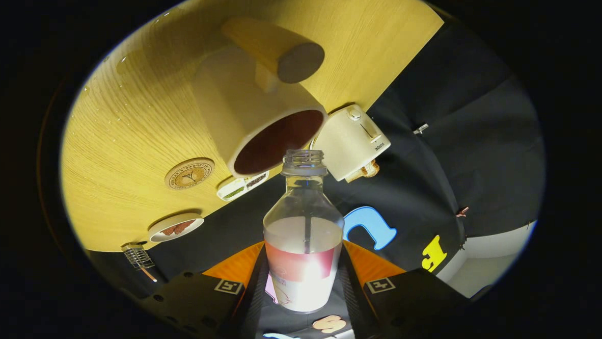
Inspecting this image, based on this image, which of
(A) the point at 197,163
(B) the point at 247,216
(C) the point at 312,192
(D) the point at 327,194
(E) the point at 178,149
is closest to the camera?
(C) the point at 312,192

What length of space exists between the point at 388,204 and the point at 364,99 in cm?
58.4

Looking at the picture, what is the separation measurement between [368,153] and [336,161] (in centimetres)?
11.6

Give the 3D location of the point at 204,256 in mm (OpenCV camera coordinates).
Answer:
(-424, 429, 544)

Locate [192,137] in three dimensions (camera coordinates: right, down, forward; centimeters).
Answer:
(-14.8, -5.0, 18.8)

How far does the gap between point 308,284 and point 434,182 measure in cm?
114.2

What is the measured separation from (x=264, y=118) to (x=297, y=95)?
0.028 metres

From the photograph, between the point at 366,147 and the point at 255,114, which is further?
the point at 366,147

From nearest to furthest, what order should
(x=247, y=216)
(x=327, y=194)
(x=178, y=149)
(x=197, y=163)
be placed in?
(x=178, y=149) < (x=197, y=163) < (x=247, y=216) < (x=327, y=194)

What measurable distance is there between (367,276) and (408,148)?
103.1cm

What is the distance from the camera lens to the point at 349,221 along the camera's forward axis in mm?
692

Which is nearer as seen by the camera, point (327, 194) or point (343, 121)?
point (343, 121)

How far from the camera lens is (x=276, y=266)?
0.336ft

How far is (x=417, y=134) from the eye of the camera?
0.888m

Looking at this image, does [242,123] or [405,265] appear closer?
[242,123]

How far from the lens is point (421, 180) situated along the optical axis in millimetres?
822

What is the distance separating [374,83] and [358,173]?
335 mm

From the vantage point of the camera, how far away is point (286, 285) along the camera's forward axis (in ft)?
0.331

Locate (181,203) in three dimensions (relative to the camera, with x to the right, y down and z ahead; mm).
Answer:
(-255, 80, 281)

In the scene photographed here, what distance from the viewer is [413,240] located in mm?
709

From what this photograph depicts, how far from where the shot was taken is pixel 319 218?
0.332 feet

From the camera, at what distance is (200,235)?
57.2 centimetres

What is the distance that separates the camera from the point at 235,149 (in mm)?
91
